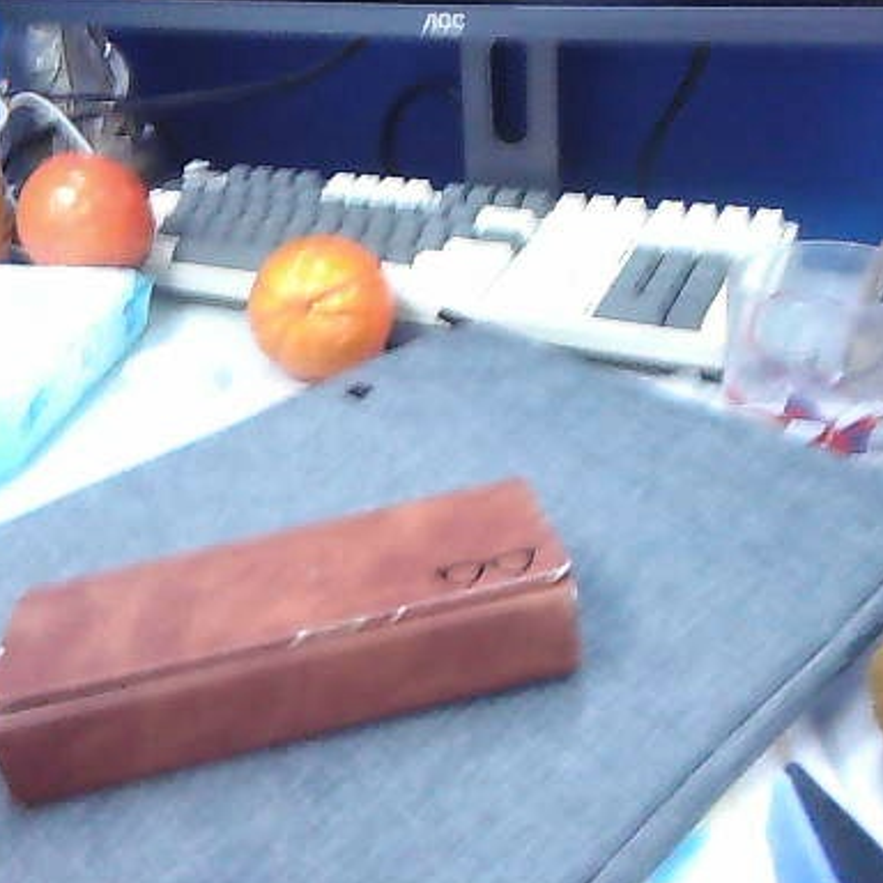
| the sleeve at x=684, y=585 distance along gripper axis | 19.5 cm |
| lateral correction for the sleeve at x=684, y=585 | Right |
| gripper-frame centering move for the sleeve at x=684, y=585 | Right 7.6 cm / down 15.5 cm |
